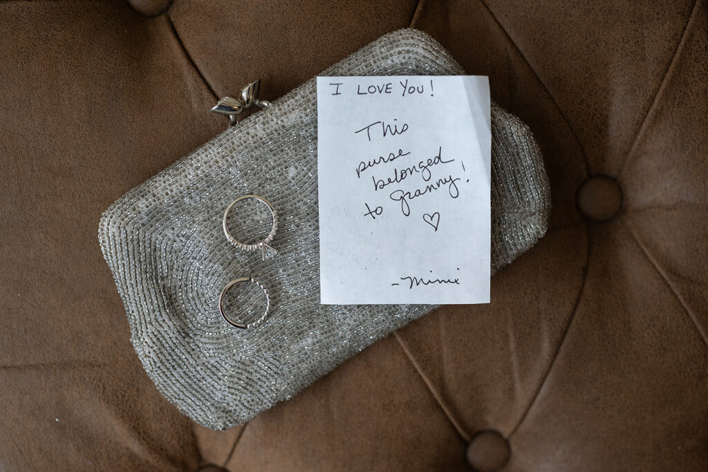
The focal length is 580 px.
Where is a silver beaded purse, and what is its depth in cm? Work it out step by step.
Position in the image: (201, 259)
Endpoints: (134, 341), (498, 107)
Size in the image = √((498 - 134)² + (341 - 107)²) = 433 px
Physical size ≈ 17.0 cm
Distance = focal length · physical size / size in the image = 580 · 17.0 / 433 = 22.8 cm
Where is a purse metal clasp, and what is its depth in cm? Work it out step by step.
Position in the image: (240, 102)
Endpoints: (214, 112), (260, 89)
Size in the image = √((260 - 214)² + (112 - 89)²) = 51 px
Physical size ≈ 2.0 cm
Distance = focal length · physical size / size in the image = 580 · 2.0 / 51 = 22.7 cm
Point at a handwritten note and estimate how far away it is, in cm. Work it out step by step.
Position in the image: (404, 188)
Endpoints: (402, 76), (406, 303)
Size in the image = √((406 - 402)² + (303 - 76)²) = 227 px
Physical size ≈ 8.9 cm
Distance = focal length · physical size / size in the image = 580 · 8.9 / 227 = 22.7 cm
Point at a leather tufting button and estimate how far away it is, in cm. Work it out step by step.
Position in the image: (599, 198)
Endpoints: (585, 218), (612, 178)
Size in the image = √((612 - 585)² + (218 - 178)²) = 48 px
Physical size ≈ 2.0 cm
Distance = focal length · physical size / size in the image = 580 · 2.0 / 48 = 24.2 cm
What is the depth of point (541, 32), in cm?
24.6
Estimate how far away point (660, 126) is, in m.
0.24
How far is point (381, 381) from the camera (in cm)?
25.1
